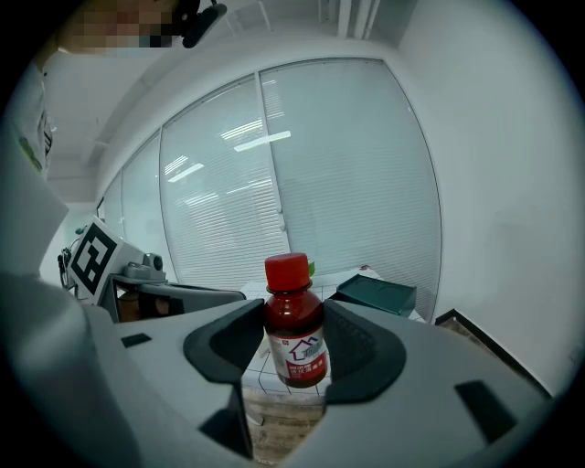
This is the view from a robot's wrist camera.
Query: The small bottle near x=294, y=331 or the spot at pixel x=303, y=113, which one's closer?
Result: The closer one is the small bottle near x=294, y=331.
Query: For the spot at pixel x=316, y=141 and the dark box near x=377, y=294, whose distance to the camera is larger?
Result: The spot at pixel x=316, y=141 is further.
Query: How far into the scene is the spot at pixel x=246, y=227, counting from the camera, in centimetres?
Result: Estimated at 86.0 centimetres.
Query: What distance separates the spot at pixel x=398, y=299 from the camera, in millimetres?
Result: Its depth is about 341 millimetres.
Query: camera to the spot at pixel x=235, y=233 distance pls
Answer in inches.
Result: Around 34.4 inches.
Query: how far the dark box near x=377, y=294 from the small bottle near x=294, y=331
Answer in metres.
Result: Close to 0.444 metres.
